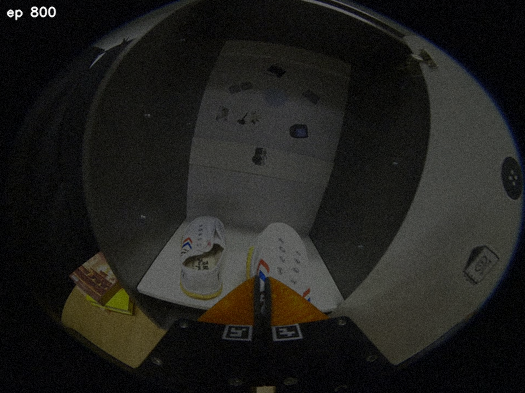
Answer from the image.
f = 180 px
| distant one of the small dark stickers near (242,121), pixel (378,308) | The small dark stickers near (242,121). |
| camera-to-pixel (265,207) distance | 44.4 cm. |
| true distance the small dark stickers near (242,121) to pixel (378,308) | 46.7 cm. |
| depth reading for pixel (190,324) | 6.0 cm. |
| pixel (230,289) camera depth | 24.2 cm. |
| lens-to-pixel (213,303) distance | 20.6 cm. |
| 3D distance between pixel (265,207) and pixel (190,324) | 38.8 cm. |
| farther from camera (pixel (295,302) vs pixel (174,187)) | Pixel (174,187). |
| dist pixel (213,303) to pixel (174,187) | 25.7 cm. |
